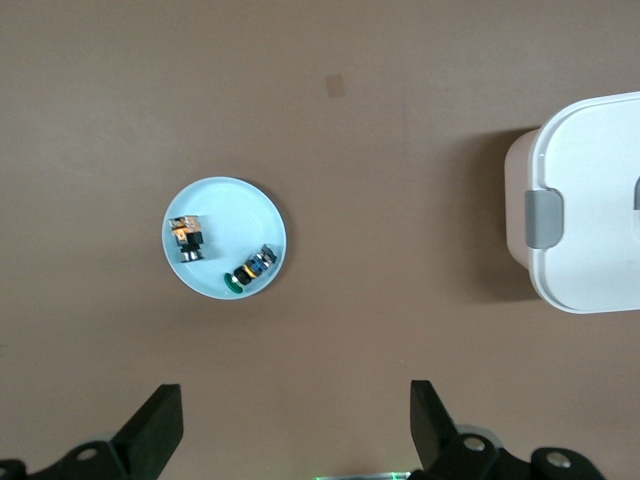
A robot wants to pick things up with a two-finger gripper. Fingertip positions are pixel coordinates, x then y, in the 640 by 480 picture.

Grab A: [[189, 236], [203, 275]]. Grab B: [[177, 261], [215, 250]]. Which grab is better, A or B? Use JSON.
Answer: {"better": "B", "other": "finger_hits_object"}

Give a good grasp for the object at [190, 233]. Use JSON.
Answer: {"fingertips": [[171, 243], [212, 227]]}

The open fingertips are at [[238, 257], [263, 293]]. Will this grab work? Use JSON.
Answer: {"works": true}

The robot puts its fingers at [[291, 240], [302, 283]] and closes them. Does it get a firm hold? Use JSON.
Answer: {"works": false, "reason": "slips"}

